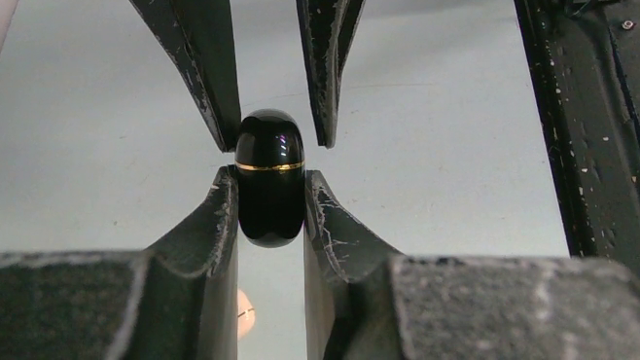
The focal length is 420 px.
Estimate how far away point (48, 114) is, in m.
0.553
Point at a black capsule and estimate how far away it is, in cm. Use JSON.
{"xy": [269, 141], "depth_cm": 13.1}
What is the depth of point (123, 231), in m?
0.465
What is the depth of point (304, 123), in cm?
46.9
